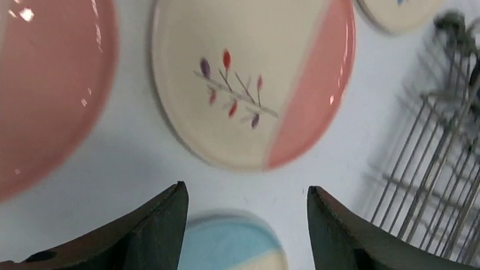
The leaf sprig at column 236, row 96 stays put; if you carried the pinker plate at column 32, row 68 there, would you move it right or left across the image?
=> right
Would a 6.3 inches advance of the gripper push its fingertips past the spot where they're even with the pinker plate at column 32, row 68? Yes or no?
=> yes
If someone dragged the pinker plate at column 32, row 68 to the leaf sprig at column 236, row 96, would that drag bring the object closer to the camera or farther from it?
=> farther
